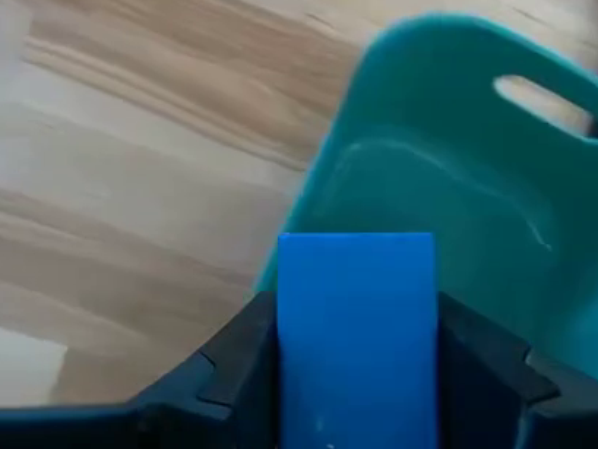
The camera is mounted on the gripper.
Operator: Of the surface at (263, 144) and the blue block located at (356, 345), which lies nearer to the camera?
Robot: The blue block located at (356, 345)
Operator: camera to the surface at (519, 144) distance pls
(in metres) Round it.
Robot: About 0.20 m
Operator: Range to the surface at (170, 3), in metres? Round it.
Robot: About 0.21 m
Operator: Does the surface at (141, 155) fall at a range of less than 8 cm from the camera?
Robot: No
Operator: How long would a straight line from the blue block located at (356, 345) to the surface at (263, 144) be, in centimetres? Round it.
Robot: About 14 cm
